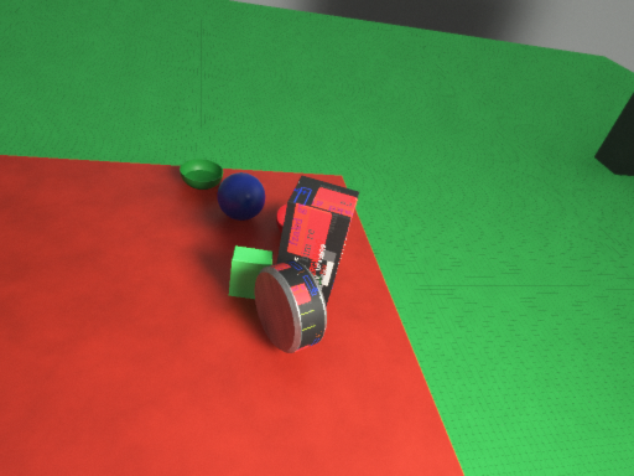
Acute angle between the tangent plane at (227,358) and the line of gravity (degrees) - 90°
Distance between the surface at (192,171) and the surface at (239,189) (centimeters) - 13 centimetres
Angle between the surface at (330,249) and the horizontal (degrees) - 90°
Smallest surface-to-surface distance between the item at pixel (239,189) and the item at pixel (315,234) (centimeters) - 8 centimetres
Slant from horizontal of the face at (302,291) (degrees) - 26°
